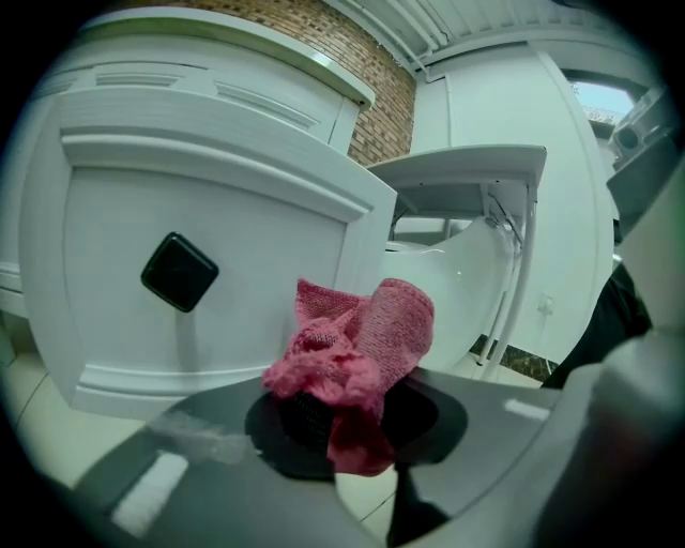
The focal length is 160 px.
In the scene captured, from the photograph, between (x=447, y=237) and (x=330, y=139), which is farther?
(x=447, y=237)

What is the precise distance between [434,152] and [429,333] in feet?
1.856

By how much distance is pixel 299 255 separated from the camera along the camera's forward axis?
10.4 centimetres

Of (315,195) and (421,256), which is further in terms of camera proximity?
(421,256)

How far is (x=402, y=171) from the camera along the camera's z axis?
535mm

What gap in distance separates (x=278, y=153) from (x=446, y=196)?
0.760m

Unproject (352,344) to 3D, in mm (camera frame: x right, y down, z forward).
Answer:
(3, 32, 73)

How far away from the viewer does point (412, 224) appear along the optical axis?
106.9 cm

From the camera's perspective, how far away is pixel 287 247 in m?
0.098

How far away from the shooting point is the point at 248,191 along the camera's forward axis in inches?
2.95

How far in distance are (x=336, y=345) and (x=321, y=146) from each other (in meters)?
0.118

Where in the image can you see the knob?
(179, 272)

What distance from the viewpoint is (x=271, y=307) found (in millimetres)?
99

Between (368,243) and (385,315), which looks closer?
(385,315)

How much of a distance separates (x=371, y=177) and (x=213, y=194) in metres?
0.110

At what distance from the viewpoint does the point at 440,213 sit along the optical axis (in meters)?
0.775

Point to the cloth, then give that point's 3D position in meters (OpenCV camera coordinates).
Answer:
(359,360), at (0.006, 0.036, 0.065)

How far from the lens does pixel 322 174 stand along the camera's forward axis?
0.307ft

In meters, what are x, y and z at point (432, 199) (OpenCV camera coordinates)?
(0.412, -0.368, 0.668)
